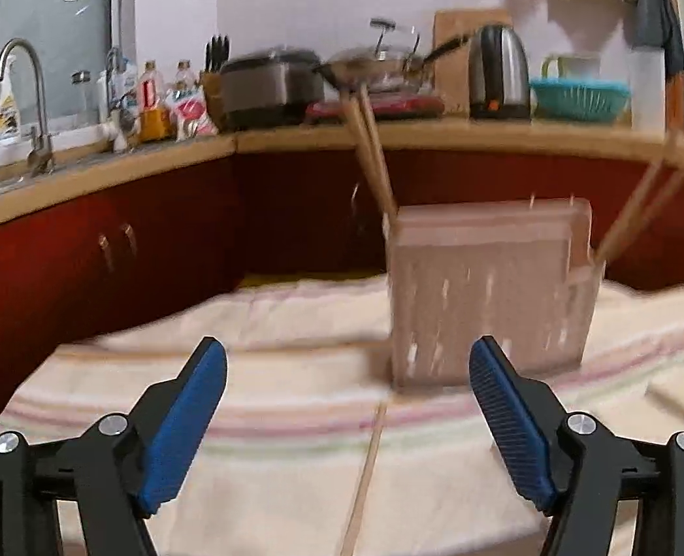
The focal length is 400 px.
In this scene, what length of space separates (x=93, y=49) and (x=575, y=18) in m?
1.656

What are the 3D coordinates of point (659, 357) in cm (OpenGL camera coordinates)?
(31.6, -8.8, -30.6)

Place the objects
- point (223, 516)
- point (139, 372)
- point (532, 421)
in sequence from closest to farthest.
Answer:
point (532, 421)
point (223, 516)
point (139, 372)

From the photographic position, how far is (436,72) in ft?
3.515

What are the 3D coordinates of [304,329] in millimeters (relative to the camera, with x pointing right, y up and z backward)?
(-43, -59, -460)

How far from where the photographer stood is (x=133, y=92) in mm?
1045

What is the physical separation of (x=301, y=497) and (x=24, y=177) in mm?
1029

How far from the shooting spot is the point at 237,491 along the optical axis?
246 mm

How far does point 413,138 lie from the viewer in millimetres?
712

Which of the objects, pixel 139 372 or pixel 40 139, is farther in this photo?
pixel 40 139

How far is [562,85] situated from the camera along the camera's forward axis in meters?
0.766

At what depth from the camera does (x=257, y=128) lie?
1024mm

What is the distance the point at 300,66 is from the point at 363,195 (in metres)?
0.477

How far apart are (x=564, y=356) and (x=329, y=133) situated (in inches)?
25.42

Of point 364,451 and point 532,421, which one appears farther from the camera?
point 364,451

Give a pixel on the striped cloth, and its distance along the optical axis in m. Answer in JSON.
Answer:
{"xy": [283, 472], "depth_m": 0.262}

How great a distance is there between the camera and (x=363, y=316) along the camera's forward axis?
0.480m

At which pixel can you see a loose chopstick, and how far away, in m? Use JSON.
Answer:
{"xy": [352, 524], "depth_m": 0.219}

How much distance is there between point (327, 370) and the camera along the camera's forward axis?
1.219ft
